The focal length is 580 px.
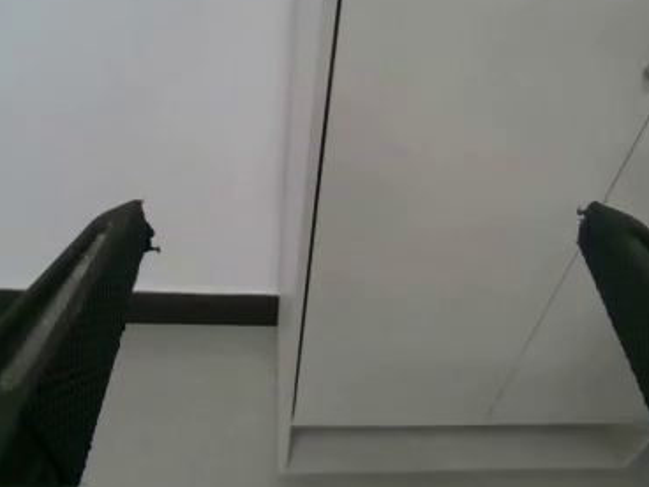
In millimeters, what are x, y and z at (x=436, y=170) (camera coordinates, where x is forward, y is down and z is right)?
(410, -52, 80)

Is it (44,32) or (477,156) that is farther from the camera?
(44,32)

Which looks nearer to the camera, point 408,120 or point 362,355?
point 408,120

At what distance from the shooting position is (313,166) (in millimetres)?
391

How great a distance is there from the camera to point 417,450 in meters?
0.77

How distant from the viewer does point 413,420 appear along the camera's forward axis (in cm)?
65.8

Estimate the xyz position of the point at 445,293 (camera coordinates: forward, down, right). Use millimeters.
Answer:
(505, 44, 106)

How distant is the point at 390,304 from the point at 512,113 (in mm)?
198

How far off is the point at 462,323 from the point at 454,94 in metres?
0.24

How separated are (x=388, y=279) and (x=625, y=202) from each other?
0.20 meters

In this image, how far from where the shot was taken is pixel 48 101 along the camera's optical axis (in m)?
0.63

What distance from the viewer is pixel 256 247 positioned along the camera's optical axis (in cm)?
80.0

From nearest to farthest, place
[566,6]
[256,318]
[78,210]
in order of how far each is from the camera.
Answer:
[566,6] → [78,210] → [256,318]

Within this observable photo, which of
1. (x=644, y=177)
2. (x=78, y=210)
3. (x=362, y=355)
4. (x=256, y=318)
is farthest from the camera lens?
(x=256, y=318)

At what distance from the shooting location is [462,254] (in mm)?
473

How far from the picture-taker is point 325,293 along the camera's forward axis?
484 mm

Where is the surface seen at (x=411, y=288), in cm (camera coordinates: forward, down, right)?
(49.5, 3.9, 7.5)

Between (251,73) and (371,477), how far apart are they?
53.1cm

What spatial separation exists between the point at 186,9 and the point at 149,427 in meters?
0.52

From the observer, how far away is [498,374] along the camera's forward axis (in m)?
0.61

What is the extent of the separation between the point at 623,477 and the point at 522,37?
0.71 m

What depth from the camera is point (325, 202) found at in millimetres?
414

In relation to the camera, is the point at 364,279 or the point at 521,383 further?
the point at 521,383
